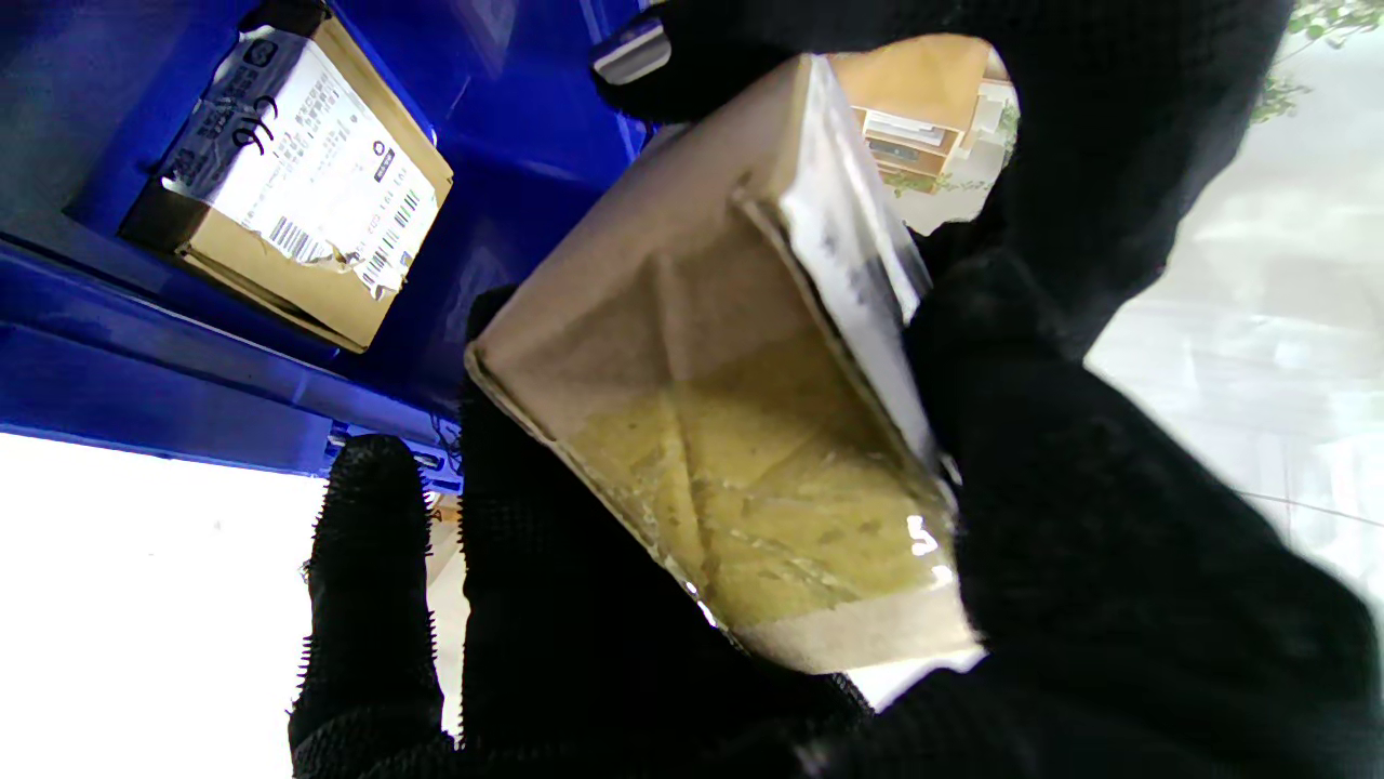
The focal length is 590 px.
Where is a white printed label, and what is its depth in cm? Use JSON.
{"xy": [285, 155], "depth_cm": 23.0}
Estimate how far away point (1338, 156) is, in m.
0.720
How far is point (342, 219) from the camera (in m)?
0.263
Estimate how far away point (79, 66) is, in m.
0.185
